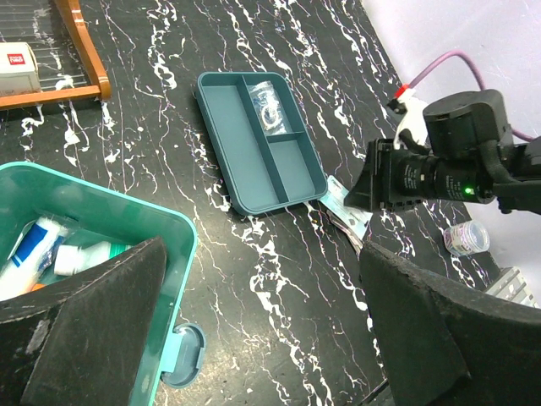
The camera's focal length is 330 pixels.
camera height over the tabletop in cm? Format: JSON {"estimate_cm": 39.6}
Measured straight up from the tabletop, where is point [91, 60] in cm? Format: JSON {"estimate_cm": 4.4}
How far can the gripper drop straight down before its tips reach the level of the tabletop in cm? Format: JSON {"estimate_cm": 26.4}
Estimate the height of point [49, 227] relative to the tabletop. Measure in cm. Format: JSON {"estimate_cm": 4.2}
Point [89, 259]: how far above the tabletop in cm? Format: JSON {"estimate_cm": 4.3}
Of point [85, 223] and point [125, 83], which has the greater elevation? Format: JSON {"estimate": "point [85, 223]"}
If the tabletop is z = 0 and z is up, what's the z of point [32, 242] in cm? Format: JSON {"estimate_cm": 3.9}
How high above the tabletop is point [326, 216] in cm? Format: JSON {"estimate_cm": 0.0}
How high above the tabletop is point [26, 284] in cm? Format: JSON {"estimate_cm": 3.4}
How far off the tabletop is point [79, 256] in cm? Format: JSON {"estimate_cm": 4.0}
